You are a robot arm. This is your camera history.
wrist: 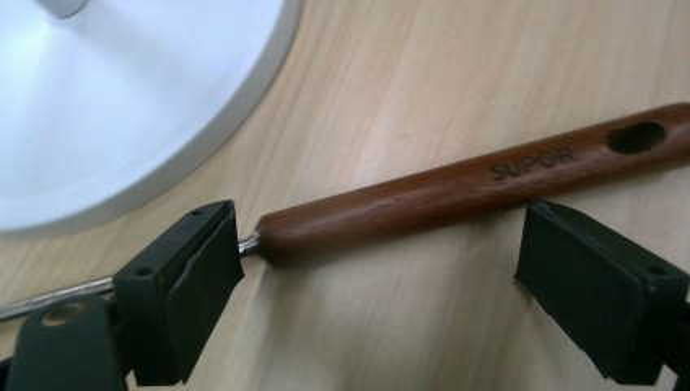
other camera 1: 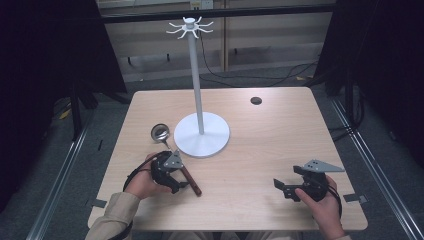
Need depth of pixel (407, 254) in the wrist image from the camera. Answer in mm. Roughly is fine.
111

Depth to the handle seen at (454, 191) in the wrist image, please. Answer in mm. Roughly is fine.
104

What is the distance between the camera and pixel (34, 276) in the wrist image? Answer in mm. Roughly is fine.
129

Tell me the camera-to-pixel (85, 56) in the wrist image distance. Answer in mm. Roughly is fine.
144

